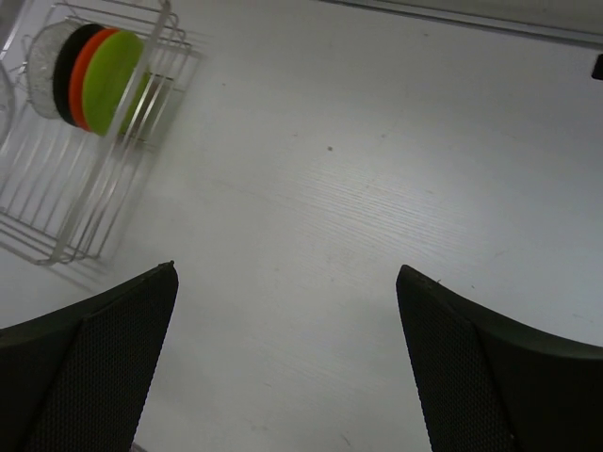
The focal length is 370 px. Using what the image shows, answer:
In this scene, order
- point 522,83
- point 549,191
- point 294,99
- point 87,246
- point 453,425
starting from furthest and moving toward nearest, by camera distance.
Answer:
1. point 87,246
2. point 294,99
3. point 522,83
4. point 549,191
5. point 453,425

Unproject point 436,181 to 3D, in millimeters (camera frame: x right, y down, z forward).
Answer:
(171, -64, 465)

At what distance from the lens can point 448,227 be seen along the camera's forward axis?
452 mm

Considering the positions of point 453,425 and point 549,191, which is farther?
point 549,191

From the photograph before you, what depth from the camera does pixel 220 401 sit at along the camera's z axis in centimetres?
48.7

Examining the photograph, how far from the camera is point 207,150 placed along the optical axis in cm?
55.9

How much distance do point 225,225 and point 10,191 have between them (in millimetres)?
430

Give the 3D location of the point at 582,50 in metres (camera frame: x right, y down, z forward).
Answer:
(0.344, -0.222, 0.447)

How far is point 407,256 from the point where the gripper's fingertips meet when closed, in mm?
339

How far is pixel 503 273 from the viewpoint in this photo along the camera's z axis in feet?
1.405

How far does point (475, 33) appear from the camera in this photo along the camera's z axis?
48.5 centimetres

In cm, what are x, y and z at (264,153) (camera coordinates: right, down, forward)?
(-5.4, -11.4, 53.4)

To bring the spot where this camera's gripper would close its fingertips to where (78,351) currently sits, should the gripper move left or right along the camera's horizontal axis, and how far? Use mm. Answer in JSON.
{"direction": "left", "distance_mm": 45}

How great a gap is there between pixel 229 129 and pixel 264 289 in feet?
0.808

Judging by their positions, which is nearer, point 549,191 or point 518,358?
point 518,358

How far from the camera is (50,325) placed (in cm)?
8.4

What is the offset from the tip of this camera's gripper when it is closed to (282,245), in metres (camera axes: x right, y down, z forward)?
(-0.020, 0.002, 0.354)

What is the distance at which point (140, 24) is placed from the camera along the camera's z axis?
25.10 inches

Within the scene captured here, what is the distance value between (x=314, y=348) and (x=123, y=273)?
311 millimetres

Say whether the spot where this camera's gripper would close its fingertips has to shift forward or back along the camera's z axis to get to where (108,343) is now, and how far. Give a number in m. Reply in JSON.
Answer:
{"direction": "back", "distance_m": 0.052}

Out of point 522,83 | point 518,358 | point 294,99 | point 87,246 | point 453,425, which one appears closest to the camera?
point 518,358

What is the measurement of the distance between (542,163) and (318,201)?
10.85 inches

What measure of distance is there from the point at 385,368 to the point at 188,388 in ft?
0.875

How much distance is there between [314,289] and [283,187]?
14.8 cm

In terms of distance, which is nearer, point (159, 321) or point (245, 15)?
point (159, 321)

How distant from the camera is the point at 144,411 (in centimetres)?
51.1

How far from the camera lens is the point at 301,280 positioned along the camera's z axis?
1.601 feet
